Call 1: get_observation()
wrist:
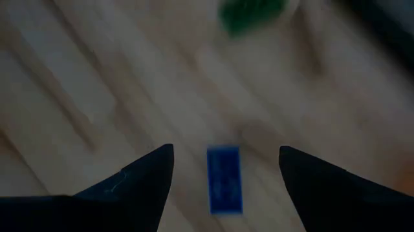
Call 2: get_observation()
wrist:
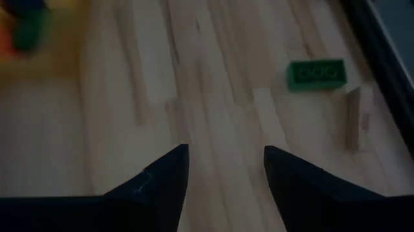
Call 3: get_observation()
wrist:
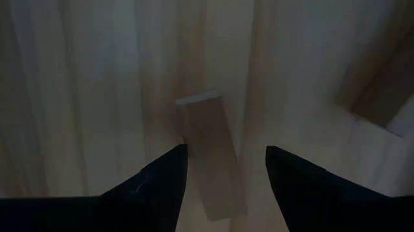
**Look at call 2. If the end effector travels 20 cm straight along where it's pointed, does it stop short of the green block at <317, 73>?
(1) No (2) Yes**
(1) No

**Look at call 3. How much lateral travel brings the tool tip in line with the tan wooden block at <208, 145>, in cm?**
1 cm left

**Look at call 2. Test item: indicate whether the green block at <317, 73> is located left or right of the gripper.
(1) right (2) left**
(1) right

